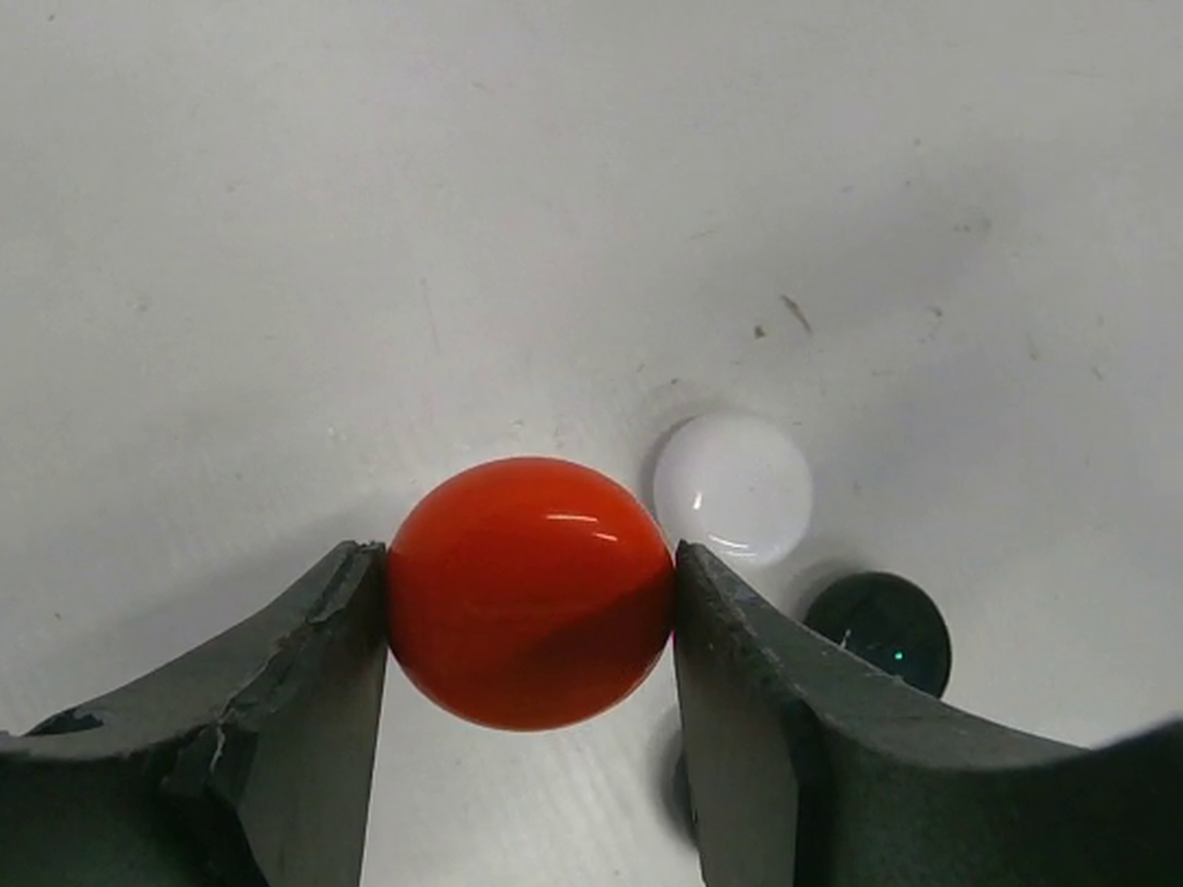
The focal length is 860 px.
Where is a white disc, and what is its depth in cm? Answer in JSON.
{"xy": [733, 487], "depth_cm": 25.0}
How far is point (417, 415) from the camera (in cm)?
24.4
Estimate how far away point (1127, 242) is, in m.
0.33
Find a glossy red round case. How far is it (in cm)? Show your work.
Position in the image: (532, 635)
Edges: (388, 594), (672, 594)
Size in pixels = 672 - 388 = 284 px
True size ≈ 4.4 cm
Distance = focal length · true size / size in pixels = 860 · 4.4 / 284 = 13.3 cm
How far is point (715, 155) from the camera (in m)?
0.28
